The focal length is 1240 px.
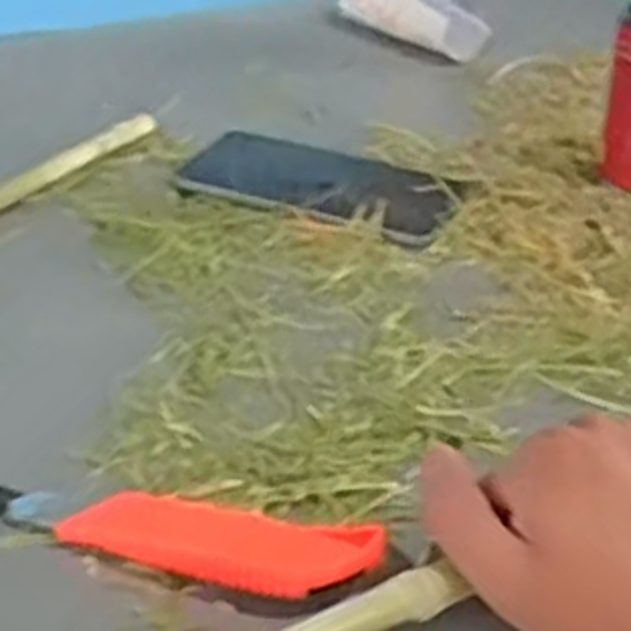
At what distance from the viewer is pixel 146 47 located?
2.821 feet

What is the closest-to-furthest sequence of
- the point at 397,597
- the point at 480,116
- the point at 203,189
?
1. the point at 397,597
2. the point at 203,189
3. the point at 480,116

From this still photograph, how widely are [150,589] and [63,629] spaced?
0.111 feet

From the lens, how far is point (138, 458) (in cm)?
52.6

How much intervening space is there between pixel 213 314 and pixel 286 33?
1.213 ft

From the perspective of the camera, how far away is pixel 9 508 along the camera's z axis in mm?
503

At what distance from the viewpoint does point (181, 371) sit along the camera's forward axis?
57.9cm

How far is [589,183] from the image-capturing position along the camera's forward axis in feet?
2.44

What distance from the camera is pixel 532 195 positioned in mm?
734

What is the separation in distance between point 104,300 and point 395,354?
15.4 centimetres

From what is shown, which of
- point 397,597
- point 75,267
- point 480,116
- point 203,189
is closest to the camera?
point 397,597

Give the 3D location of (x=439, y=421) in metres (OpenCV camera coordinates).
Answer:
(0.055, 0.047, 0.545)

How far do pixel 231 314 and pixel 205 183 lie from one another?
139mm

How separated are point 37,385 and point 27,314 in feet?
0.21

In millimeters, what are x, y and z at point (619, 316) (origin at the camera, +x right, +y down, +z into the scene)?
(153, 0, 613)

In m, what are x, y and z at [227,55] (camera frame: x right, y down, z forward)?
(-0.060, -0.181, 0.896)

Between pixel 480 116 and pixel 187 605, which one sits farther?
pixel 480 116

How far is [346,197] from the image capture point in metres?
0.72

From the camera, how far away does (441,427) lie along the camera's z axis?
542 millimetres

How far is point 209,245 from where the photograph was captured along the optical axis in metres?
0.68

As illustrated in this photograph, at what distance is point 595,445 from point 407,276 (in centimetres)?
24.4

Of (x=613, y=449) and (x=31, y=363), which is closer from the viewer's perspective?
(x=613, y=449)
